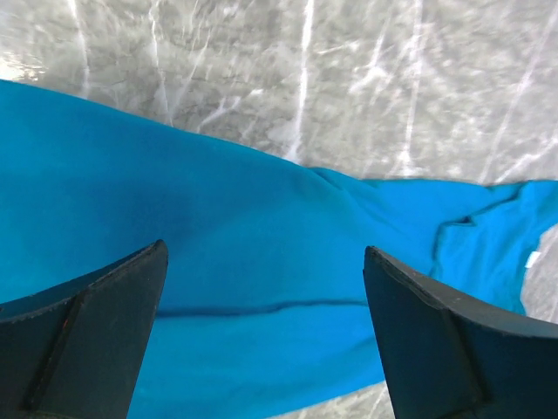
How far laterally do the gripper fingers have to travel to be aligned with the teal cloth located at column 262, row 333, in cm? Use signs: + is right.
-0.5
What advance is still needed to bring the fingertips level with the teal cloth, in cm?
0.9
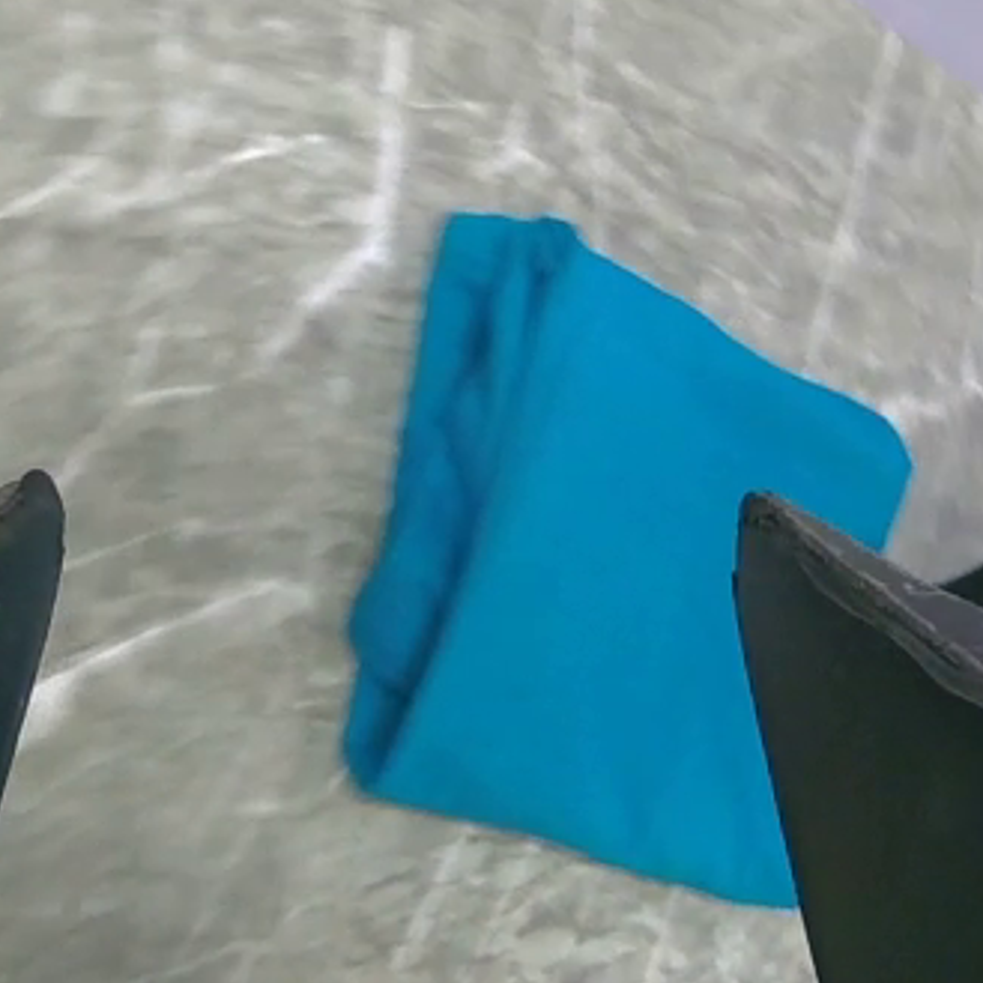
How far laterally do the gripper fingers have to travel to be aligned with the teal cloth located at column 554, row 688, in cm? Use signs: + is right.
+4.5
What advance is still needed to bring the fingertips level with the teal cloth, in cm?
9.7
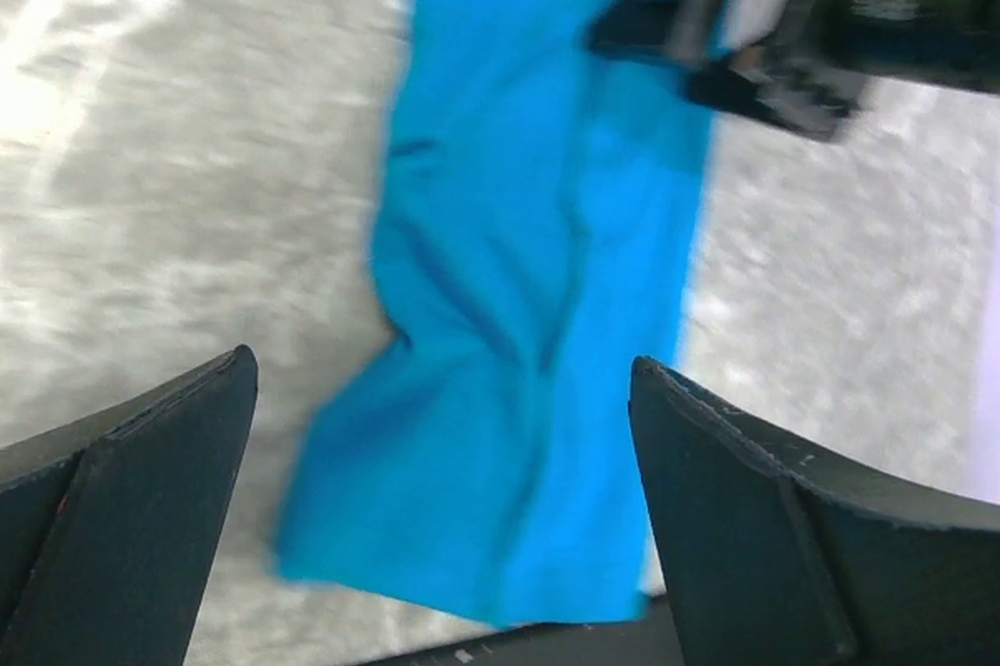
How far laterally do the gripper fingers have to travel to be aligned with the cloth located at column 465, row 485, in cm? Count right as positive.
+0.5
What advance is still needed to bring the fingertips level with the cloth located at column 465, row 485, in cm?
4.0
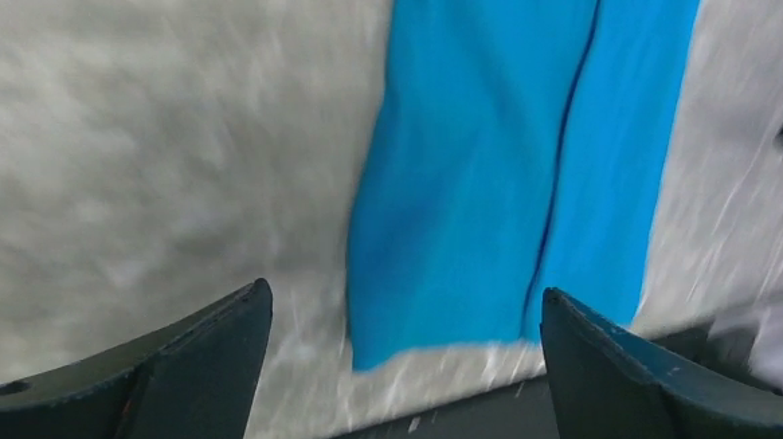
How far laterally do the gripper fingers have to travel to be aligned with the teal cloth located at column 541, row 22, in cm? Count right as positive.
+5.8
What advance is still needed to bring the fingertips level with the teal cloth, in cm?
15.1
